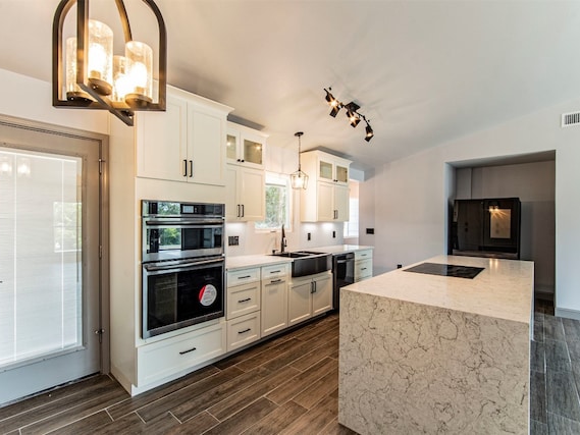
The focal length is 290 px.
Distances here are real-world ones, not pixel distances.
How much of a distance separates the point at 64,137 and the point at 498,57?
4003 mm

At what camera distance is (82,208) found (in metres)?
2.40

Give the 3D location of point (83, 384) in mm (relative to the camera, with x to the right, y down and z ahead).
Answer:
(-1700, 1371, 2347)

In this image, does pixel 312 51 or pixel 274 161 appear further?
pixel 274 161

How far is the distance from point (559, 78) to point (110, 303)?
215 inches

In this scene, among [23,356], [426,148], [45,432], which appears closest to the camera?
[45,432]

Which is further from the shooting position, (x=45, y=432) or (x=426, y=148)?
(x=426, y=148)

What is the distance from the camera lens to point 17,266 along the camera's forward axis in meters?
2.11

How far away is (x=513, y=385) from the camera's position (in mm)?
1444

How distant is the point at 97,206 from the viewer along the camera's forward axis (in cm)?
247

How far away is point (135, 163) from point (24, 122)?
2.84 ft

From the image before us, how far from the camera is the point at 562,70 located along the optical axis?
3.48m

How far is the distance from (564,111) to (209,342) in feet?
18.6

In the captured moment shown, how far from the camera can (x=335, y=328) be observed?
3.70 m

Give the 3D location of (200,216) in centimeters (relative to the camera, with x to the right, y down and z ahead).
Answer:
(-78, -1, 252)

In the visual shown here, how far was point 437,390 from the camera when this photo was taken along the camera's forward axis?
1.63 m

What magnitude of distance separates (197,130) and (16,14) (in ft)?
4.12

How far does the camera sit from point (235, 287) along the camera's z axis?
2.83 m

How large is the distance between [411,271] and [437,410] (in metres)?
1.17

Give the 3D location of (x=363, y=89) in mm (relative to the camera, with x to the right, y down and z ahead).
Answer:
(763, -1345, 3125)

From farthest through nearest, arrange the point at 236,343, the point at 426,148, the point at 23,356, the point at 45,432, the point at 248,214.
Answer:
the point at 426,148 > the point at 248,214 > the point at 236,343 > the point at 23,356 > the point at 45,432

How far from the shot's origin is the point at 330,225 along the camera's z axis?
534 centimetres

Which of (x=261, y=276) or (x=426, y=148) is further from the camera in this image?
(x=426, y=148)
